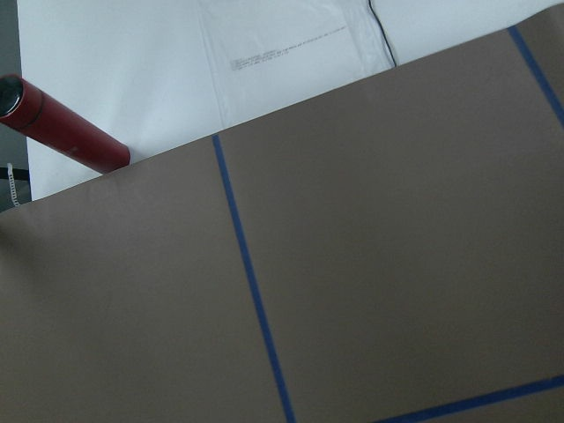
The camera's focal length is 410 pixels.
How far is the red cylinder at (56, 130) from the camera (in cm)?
57.6
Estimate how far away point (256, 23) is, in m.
0.721
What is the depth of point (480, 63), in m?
0.498
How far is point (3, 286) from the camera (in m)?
0.579
